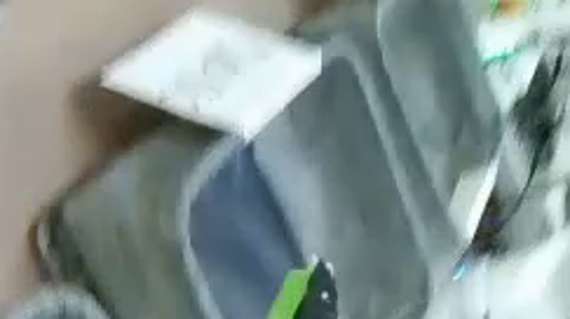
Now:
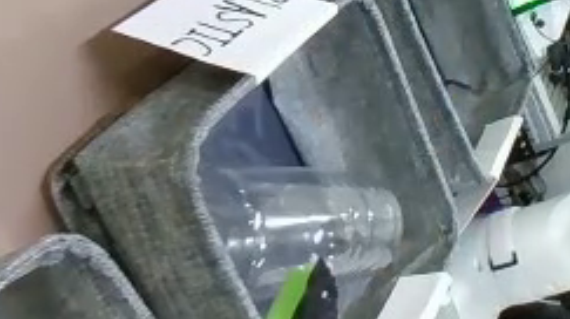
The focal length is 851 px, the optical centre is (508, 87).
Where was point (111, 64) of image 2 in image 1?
[98, 114]
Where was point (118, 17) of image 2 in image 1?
[105, 65]
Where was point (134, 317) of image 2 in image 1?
out of view
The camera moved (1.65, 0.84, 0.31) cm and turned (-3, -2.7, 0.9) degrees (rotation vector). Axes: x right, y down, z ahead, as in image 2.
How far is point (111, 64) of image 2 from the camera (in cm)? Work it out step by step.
In image 1: (98, 114)
Lens distortion: too large to triangulate
Depth by eye ≈ 48.0 cm
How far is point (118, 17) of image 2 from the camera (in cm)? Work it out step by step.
In image 1: (105, 65)
Lens distortion: too large to triangulate
Depth by eye ≈ 49.6 cm
